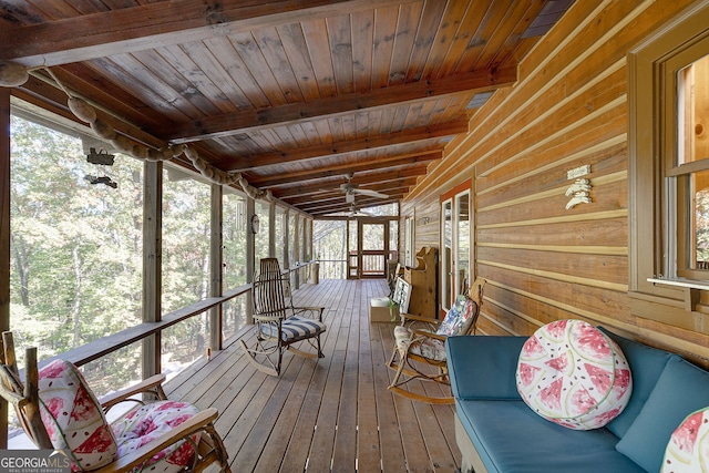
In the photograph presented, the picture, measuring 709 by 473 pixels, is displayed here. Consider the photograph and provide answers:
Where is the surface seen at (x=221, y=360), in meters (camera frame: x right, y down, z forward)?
(-1.55, 1.44, 3.52)

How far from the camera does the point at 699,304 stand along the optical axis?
1175 millimetres

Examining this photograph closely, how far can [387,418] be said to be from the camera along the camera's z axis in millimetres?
2314

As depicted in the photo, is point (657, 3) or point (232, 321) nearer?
point (657, 3)

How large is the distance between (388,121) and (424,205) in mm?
3230

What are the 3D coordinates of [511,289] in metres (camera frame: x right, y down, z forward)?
(1.37, 0.46, 2.65)

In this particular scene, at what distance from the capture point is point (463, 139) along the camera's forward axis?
4020 mm

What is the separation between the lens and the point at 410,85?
8.48 feet

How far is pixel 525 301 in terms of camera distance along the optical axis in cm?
241

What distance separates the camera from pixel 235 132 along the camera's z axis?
269cm

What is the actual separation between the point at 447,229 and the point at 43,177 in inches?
205

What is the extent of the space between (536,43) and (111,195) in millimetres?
5854

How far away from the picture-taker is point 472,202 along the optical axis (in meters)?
3.50

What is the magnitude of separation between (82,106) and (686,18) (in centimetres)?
291

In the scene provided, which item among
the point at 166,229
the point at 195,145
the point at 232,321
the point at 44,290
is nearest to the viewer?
the point at 195,145

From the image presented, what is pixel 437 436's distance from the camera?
6.86 feet

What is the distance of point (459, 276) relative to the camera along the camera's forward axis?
4.15m

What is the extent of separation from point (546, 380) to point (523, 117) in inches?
78.9

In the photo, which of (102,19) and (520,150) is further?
(520,150)

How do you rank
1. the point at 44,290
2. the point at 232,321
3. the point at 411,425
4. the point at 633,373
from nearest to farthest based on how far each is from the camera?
the point at 633,373, the point at 411,425, the point at 44,290, the point at 232,321

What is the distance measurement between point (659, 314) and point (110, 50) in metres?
2.82

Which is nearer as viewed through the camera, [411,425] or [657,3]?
[657,3]

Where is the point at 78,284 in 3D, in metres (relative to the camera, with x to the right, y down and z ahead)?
(-4.14, 0.71, 4.53)
